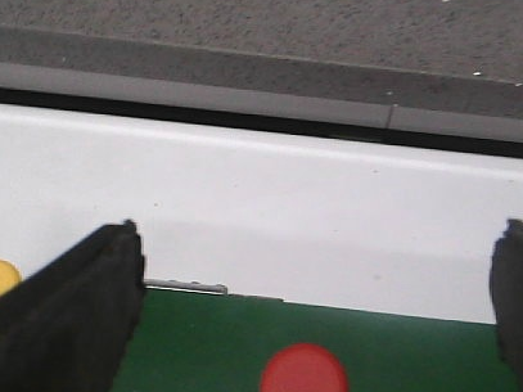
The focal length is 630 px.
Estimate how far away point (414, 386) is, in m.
0.342
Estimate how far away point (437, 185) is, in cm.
50.0
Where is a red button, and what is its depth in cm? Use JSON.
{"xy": [302, 388], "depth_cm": 27.5}
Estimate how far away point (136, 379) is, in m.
0.338
